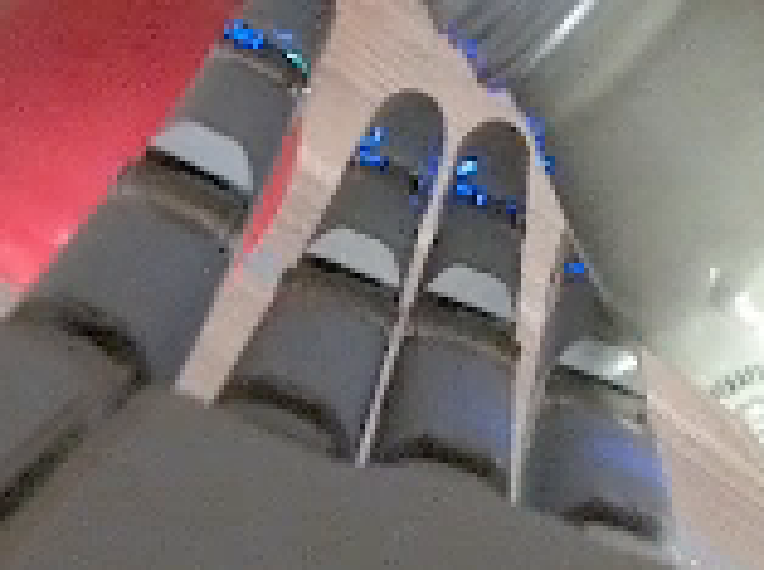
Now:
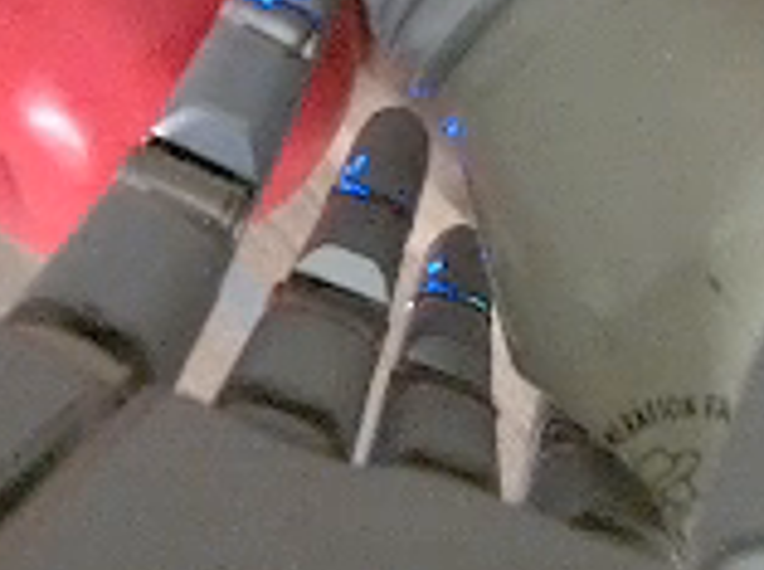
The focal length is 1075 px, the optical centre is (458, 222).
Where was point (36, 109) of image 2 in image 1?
[43, 224]
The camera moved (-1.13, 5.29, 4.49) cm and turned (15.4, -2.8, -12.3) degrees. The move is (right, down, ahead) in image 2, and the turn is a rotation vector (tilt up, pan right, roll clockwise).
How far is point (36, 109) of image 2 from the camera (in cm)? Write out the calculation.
In image 1: (43, 224)
Lens distortion: small, but non-square pixels can throw off triangulation
Estimated depth: about 15.3 cm
